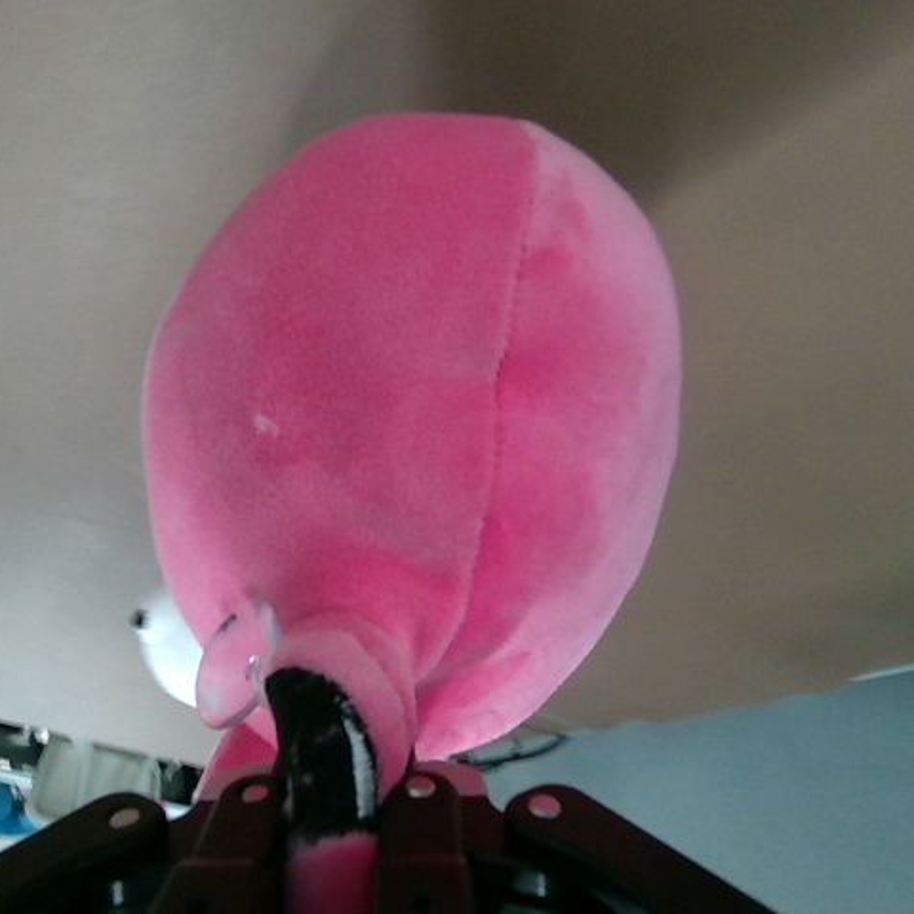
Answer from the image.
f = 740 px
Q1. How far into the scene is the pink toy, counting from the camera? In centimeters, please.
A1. 14.0 cm

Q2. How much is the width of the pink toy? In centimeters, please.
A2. 11.7 cm

